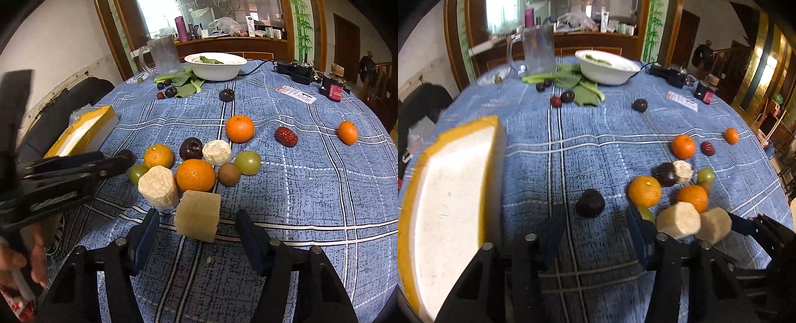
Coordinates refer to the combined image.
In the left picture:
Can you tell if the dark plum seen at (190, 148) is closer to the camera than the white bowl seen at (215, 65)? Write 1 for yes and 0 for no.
1
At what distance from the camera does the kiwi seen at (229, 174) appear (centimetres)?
13.2 cm
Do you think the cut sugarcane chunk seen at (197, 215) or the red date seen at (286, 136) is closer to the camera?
The cut sugarcane chunk
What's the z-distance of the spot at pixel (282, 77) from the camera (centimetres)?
30.1 cm
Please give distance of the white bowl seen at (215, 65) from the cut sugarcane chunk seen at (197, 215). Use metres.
0.300 m
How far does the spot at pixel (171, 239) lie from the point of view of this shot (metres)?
0.122 m
